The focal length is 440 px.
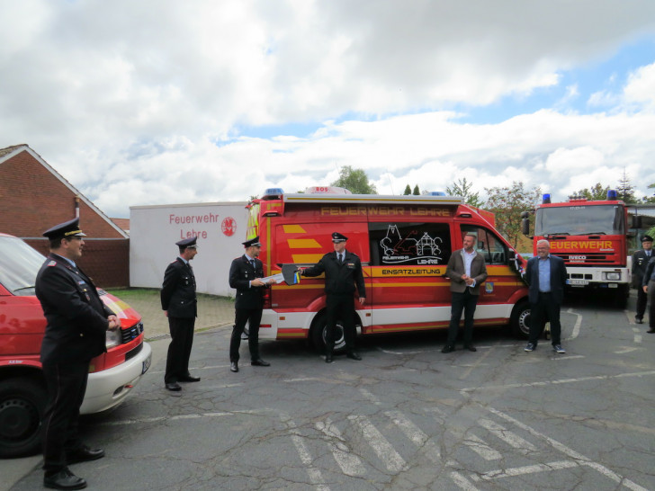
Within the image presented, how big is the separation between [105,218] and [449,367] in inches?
945

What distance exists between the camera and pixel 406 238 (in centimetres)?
700

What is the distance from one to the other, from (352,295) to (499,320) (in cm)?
292

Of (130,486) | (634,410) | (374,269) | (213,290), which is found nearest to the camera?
(130,486)

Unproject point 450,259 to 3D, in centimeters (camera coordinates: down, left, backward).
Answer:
(22, -196, -700)

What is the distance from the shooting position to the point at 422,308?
707 cm

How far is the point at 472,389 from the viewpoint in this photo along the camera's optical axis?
5191mm

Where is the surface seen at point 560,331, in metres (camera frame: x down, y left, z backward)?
(1.36, -3.68, -6.95)

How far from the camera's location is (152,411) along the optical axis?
4648 mm

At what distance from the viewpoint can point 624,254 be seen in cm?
1053

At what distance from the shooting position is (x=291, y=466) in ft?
11.3

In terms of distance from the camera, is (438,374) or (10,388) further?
(438,374)

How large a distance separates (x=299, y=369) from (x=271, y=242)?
1.86m

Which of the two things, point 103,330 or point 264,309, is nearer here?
point 103,330

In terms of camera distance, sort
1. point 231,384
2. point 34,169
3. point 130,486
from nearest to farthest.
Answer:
point 130,486 < point 231,384 < point 34,169

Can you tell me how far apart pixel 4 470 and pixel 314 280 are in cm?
416

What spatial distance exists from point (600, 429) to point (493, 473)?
58.6 inches

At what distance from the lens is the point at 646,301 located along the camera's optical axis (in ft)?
30.9

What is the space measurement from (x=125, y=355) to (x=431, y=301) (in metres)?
4.69

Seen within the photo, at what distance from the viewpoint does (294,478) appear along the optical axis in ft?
10.7

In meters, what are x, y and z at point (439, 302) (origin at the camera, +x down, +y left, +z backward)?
(0.93, -1.83, -7.18)

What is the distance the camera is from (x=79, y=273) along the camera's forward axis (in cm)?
349

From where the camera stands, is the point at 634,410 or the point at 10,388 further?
the point at 634,410
